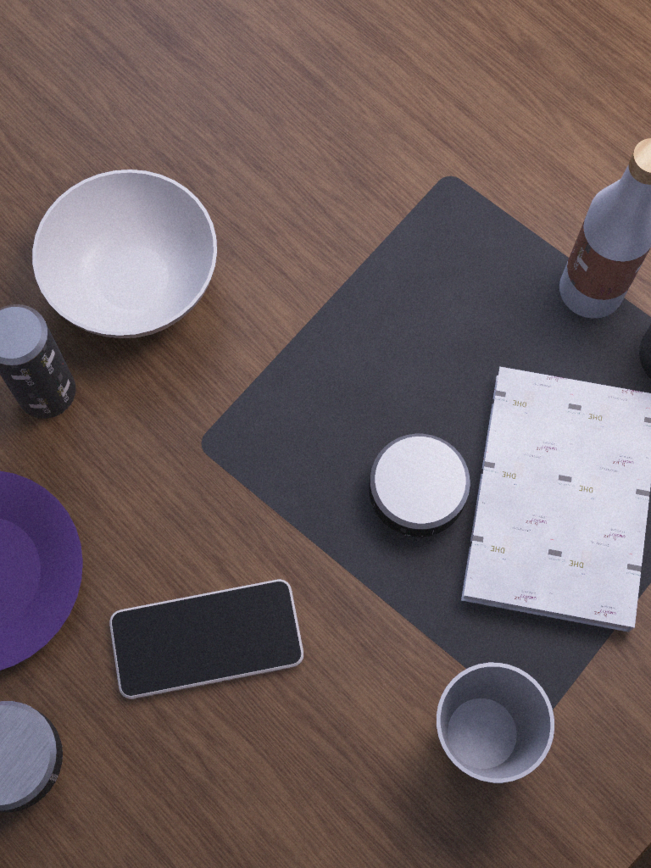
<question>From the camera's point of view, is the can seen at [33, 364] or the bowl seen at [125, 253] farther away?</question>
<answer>the bowl</answer>
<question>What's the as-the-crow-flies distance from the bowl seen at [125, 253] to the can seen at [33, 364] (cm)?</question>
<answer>approximately 20.2 centimeters</answer>
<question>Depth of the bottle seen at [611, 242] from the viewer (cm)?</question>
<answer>approximately 103.7 centimeters</answer>
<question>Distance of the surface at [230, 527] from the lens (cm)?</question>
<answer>approximately 110.3 centimeters</answer>
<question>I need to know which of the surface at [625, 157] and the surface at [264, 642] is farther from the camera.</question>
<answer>the surface at [625, 157]</answer>
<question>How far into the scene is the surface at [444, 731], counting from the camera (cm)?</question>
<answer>approximately 100.6 centimeters</answer>
